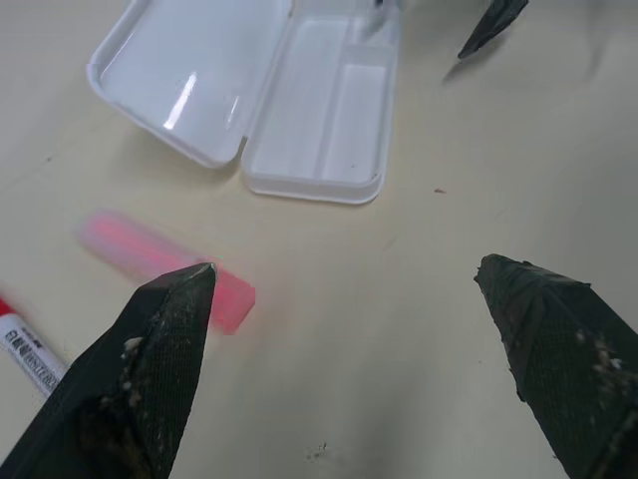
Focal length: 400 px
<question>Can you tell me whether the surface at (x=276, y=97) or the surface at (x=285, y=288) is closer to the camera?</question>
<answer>surface at (x=285, y=288)</answer>
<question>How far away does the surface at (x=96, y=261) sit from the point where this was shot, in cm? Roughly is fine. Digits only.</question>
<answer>22</answer>
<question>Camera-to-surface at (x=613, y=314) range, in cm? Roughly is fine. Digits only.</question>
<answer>7</answer>
